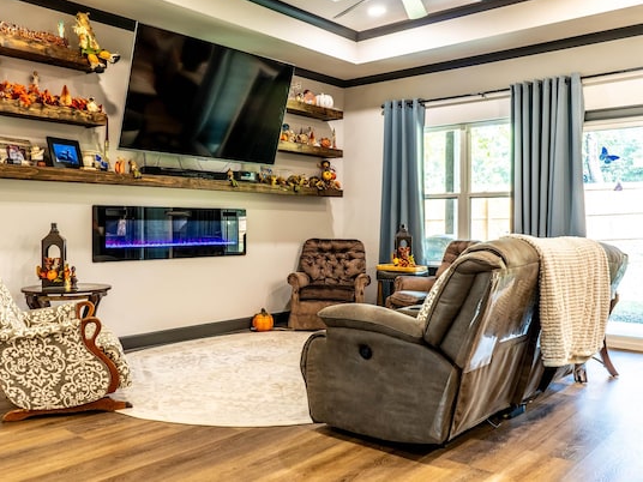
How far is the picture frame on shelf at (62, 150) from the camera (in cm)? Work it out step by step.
Edge pixels: (48, 152), (81, 152)
True size ≈ 25.3 cm
Size in the image = 81 − 48 = 33 px
Focal length ≈ 610 px
Distance from the camera = focal length × true size ÷ size in the image = 610 × 25.3 ÷ 33 = 467.7 cm
